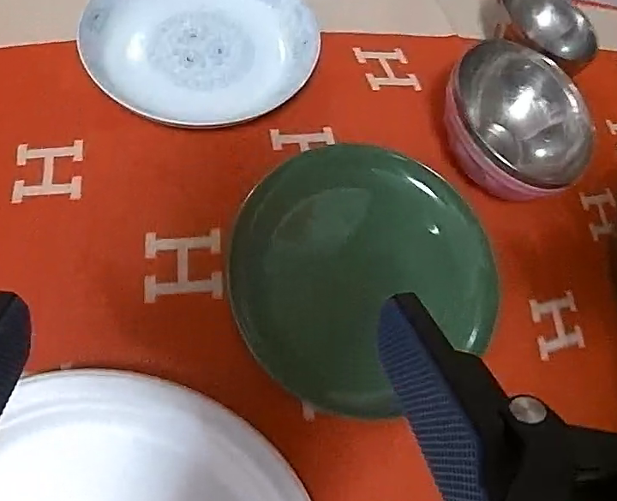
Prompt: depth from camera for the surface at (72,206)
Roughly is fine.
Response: 0.30 m

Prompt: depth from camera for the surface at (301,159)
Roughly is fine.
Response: 0.33 m

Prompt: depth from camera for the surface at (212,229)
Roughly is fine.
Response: 0.32 m

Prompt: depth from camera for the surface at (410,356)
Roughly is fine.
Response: 0.11 m

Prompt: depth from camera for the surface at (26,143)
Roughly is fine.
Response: 0.31 m

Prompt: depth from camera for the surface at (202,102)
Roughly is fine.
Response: 0.35 m

